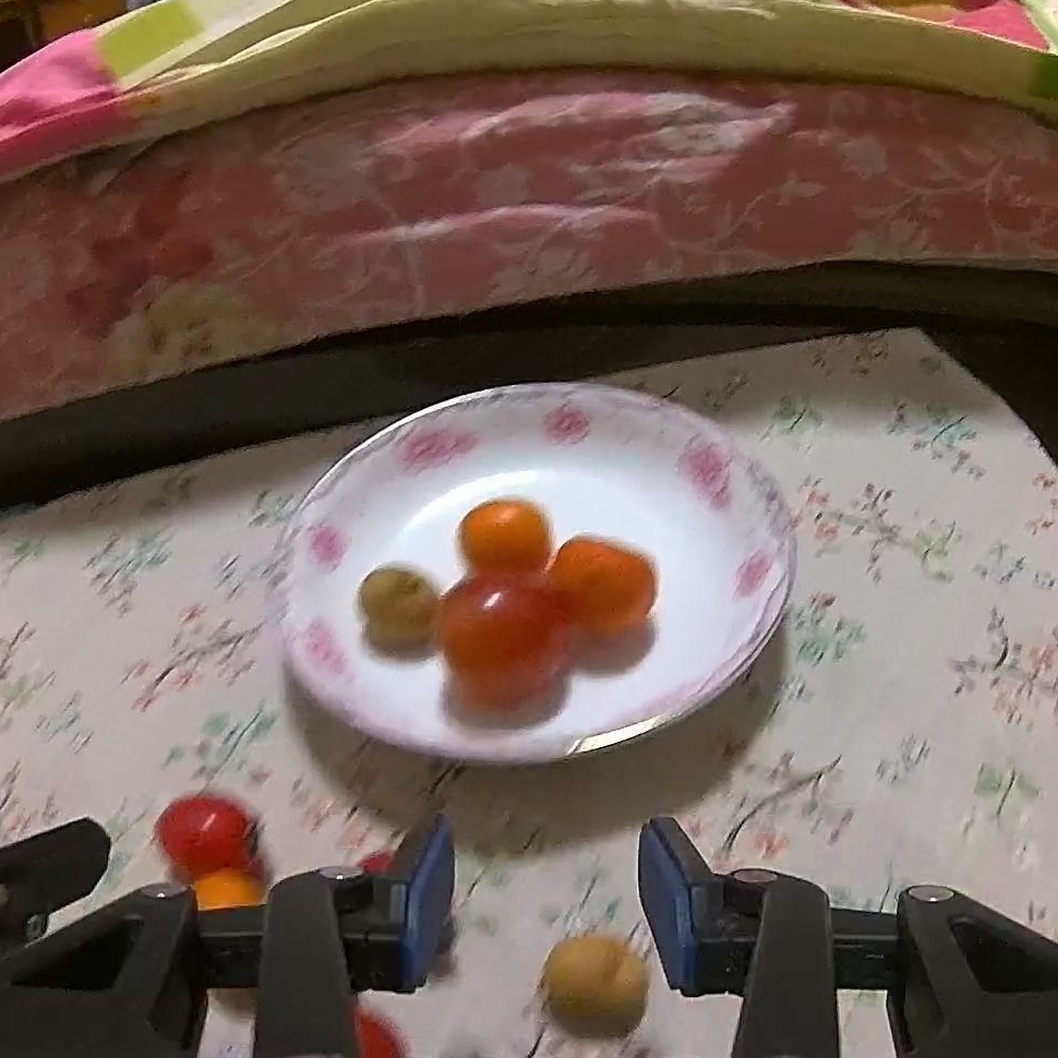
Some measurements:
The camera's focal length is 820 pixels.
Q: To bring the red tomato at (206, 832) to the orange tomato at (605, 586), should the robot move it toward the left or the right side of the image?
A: right
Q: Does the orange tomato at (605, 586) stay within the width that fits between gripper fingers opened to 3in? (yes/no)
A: yes
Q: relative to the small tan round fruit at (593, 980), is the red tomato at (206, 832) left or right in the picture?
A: left
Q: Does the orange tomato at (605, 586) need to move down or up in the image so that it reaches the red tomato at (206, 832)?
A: down
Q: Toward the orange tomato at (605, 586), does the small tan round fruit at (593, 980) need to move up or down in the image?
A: up
